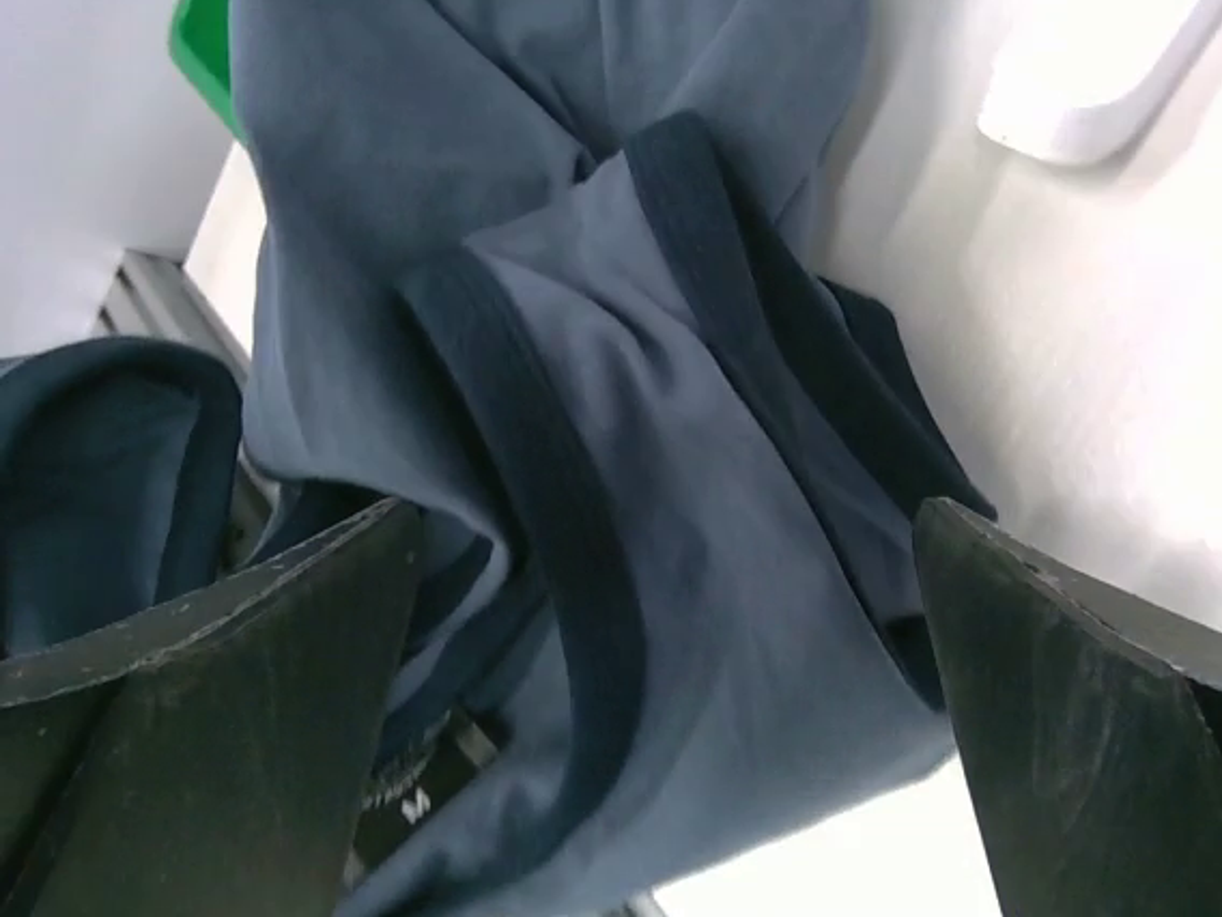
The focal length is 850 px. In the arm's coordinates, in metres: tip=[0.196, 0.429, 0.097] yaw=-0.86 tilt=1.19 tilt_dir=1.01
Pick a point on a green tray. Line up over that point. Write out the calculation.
Green tray: at (199, 39)
Where the gripper would land: (862, 546)
Offset right in the image: about -0.272 m
Offset up in the image: about 0.224 m
Image right, in the arm's axes = (cos(yaw), sin(yaw)) = (cos(-0.86), sin(-0.86)) = (0.652, -0.758)
Image up, in the arm's axes = (-sin(yaw), cos(yaw)) = (0.758, 0.652)
Move = offset right * image right + offset up * image up = -0.272 * (0.652, -0.758) + 0.224 * (0.758, 0.652) = (-0.008, 0.352) m
New position = tip + move = (0.196, 0.429) + (-0.008, 0.352) = (0.188, 0.781) m
Length of the move = sqrt((-0.008)^2 + 0.352^2) = 0.352 m
Lined up already (within 0.02 m)? 0.352 >= 0.02, so no
